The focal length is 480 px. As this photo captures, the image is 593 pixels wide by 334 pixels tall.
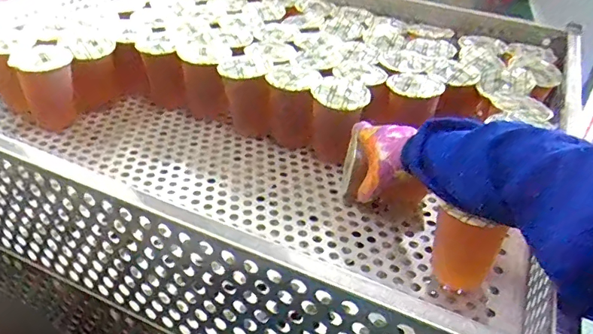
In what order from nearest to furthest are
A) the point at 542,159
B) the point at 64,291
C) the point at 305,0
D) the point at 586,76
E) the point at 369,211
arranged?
the point at 542,159
the point at 64,291
the point at 369,211
the point at 586,76
the point at 305,0

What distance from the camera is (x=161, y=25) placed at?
2.995 ft

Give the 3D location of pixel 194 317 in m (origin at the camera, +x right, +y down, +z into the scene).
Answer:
(-0.097, 0.144, 0.461)

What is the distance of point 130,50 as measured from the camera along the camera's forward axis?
865mm

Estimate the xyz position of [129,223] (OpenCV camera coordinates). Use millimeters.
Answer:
(-147, 49, 426)

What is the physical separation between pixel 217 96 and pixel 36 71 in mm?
281

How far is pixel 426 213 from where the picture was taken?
27.36 inches

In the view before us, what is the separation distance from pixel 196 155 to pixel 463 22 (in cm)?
62.1

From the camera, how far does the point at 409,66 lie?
0.848m

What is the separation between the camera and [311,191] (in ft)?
2.411

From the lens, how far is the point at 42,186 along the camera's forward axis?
0.461 m

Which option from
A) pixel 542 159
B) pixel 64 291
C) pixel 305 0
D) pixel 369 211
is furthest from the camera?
pixel 305 0

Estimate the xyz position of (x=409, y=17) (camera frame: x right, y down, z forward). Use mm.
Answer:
(244, -322, 1042)

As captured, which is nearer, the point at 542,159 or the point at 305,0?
the point at 542,159

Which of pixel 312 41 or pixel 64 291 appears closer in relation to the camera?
pixel 64 291

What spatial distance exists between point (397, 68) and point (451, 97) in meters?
0.107

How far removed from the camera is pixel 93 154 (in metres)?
0.475

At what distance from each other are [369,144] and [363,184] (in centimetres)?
5.8

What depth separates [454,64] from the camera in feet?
2.794

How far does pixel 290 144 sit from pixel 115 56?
362 millimetres

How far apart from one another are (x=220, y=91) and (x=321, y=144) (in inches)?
7.73

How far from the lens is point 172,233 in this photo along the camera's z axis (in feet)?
1.330

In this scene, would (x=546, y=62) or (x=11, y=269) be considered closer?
(x=11, y=269)
